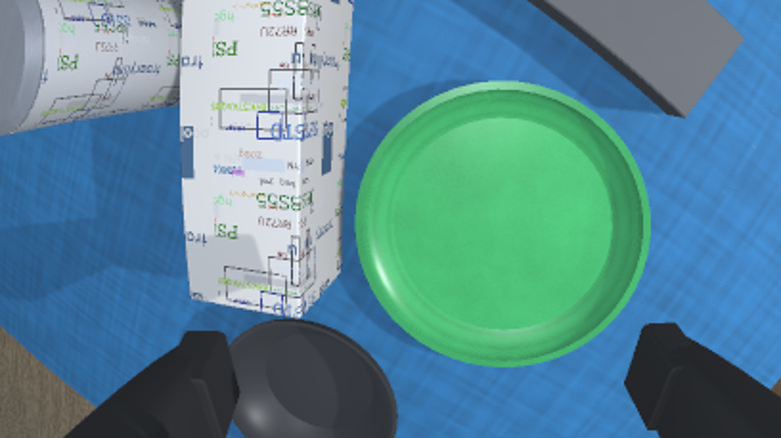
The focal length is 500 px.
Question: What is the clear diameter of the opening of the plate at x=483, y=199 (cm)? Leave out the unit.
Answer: 13

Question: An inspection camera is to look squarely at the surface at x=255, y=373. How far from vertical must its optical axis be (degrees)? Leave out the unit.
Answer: 42

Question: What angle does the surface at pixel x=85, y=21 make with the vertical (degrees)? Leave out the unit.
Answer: 0

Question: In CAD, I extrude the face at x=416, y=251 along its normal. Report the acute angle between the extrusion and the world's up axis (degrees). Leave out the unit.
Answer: 0

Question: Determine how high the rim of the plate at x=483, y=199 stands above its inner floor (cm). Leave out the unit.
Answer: 1

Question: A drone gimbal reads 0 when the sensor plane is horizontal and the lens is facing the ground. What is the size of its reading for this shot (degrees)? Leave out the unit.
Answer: 20

